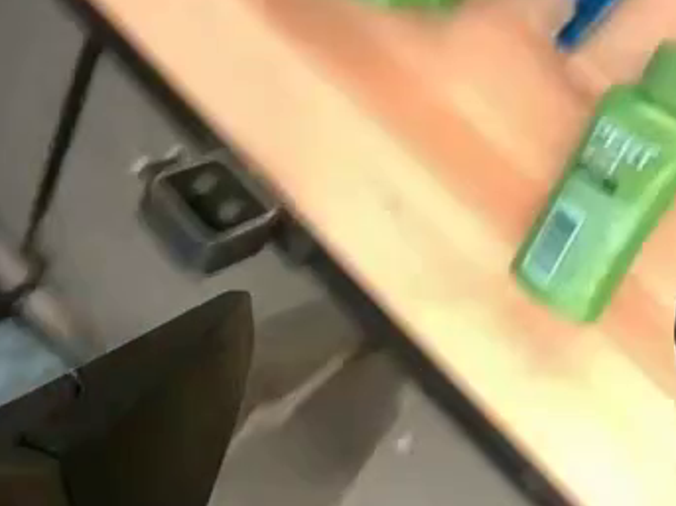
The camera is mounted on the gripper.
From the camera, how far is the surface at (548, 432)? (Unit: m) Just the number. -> 0.270
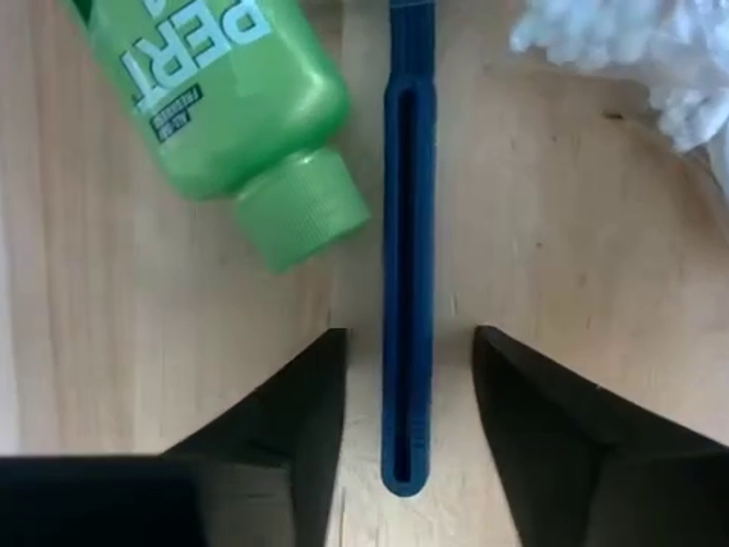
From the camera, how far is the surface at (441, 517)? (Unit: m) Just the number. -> 0.110
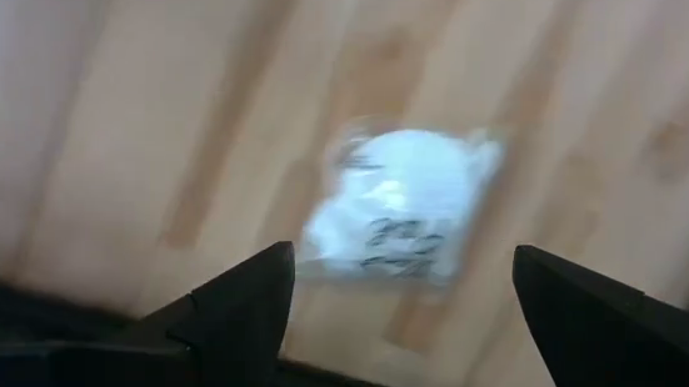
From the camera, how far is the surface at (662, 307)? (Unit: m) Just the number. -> 0.067
